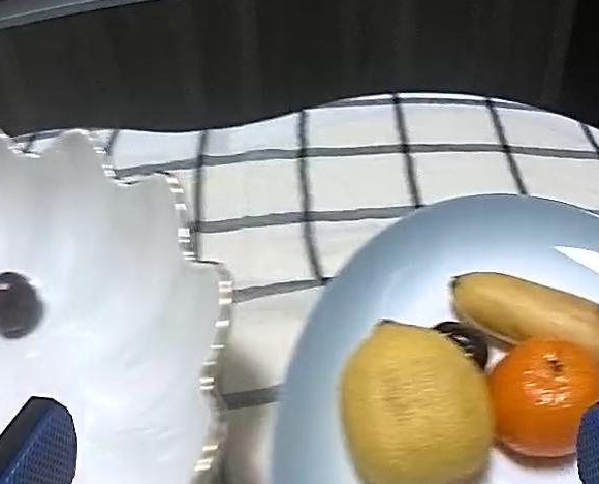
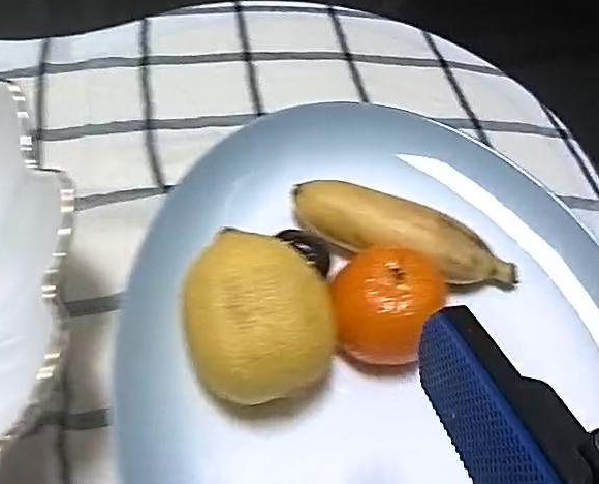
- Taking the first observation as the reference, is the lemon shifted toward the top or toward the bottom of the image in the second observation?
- Toward the top.
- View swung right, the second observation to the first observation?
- No.
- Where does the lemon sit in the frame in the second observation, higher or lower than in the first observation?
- Higher.
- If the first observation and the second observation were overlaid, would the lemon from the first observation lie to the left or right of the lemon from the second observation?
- Right.
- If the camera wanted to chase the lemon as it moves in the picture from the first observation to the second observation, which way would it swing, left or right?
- Left.
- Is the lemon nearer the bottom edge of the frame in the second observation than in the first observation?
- No.
